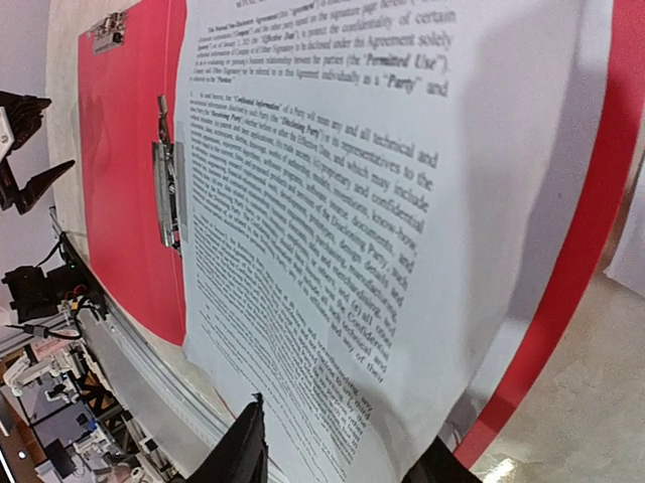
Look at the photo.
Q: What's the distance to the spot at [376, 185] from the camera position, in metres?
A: 0.099 metres
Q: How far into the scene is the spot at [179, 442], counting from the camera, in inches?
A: 20.3 inches
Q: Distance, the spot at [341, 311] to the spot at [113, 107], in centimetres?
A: 28.4 centimetres
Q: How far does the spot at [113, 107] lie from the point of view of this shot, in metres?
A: 0.259 metres
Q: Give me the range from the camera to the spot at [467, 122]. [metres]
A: 0.073 metres
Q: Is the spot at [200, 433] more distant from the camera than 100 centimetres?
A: No
